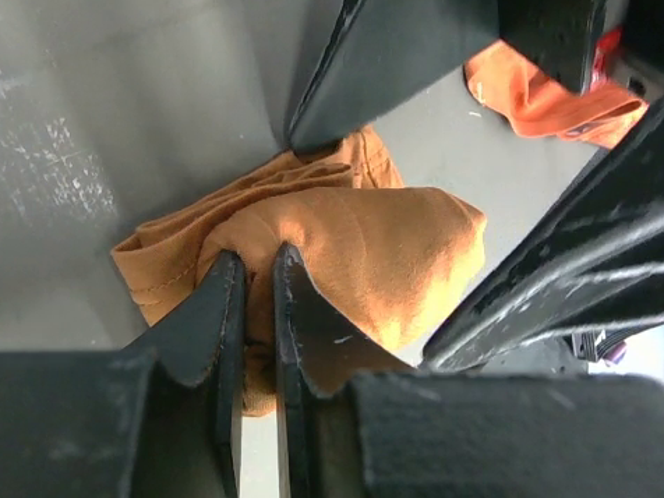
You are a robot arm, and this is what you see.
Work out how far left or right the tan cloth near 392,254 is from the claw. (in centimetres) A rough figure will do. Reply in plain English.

Measured sideways from the fingers, the position of the tan cloth near 392,254 is 4 centimetres to the right.

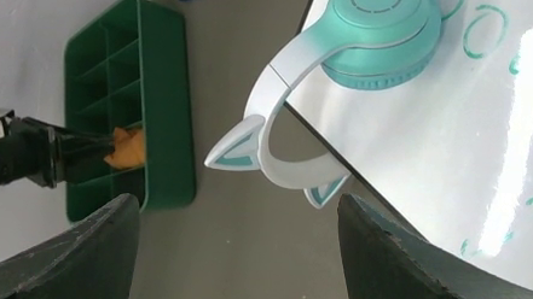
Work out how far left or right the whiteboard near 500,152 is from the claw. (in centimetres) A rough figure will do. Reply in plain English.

Measured sideways from the fingers, the position of the whiteboard near 500,152 is 17 centimetres to the right.

